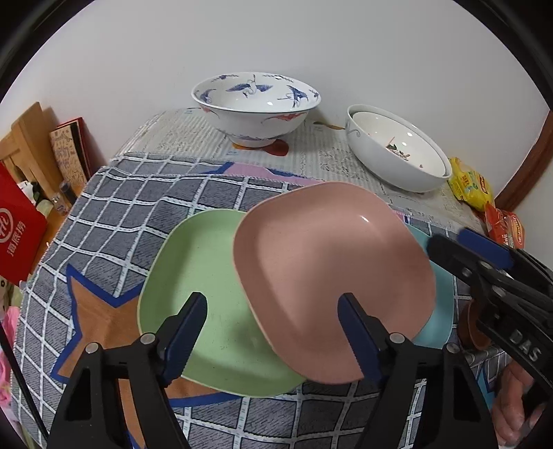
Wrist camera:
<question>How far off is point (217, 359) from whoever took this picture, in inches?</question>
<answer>Approx. 5.5 inches.</answer>
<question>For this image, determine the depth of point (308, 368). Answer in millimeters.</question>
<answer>Approx. 104 millimeters.</answer>
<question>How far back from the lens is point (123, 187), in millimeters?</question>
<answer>Approx. 216 millimeters.</answer>
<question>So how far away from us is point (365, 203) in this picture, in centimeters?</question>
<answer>Approx. 17.2 centimeters.</answer>
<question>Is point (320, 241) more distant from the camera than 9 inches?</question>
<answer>No.</answer>
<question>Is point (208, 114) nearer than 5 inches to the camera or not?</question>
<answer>No.</answer>
